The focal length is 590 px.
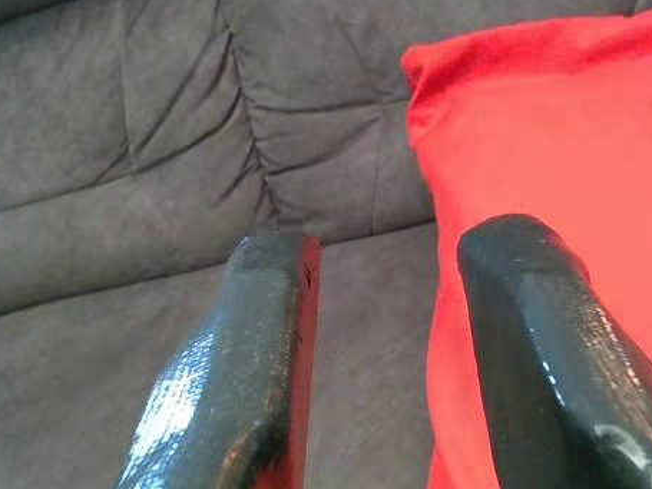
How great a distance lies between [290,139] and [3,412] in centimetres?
37.5

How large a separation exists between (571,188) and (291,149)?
1.038ft

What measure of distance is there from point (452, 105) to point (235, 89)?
0.232 metres

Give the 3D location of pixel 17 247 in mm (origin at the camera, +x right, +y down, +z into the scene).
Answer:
(-350, 2, 683)

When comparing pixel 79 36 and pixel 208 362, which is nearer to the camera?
pixel 208 362

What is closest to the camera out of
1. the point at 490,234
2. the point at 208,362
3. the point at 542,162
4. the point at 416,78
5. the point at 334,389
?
the point at 208,362

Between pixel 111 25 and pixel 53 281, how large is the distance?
0.299 metres

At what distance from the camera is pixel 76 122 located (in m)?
0.626

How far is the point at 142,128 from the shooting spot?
2.042 feet

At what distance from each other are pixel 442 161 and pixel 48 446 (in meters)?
0.402

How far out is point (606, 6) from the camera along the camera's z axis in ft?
1.586

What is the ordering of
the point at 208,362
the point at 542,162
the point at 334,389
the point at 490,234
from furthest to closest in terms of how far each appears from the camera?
the point at 334,389 > the point at 542,162 > the point at 490,234 > the point at 208,362

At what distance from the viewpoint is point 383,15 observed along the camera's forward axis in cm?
52.7

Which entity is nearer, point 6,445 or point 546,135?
point 546,135

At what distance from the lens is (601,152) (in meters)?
0.382

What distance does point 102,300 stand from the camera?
67.6 cm

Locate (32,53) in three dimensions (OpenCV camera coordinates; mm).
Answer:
(-307, -200, 615)

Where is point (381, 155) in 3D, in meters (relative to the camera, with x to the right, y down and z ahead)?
(0.056, -0.089, 0.576)

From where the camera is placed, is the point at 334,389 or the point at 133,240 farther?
the point at 133,240

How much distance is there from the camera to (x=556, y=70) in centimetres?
47.7

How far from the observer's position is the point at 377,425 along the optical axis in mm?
416

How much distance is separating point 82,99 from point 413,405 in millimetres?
460

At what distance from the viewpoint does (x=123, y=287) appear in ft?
2.248
